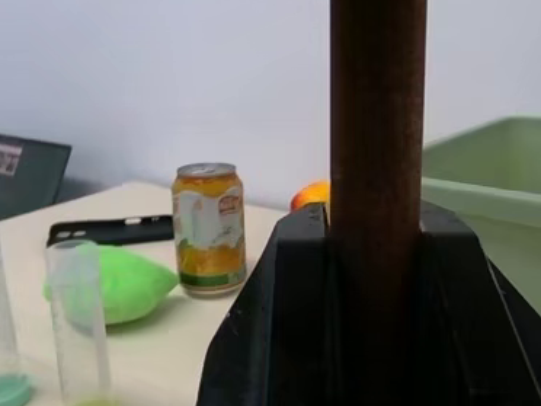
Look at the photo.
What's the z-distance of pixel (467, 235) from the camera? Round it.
3 inches.
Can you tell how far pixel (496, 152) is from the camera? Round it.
20 inches.
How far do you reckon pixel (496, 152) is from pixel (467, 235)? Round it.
18 inches.
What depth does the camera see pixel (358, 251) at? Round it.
3 inches.
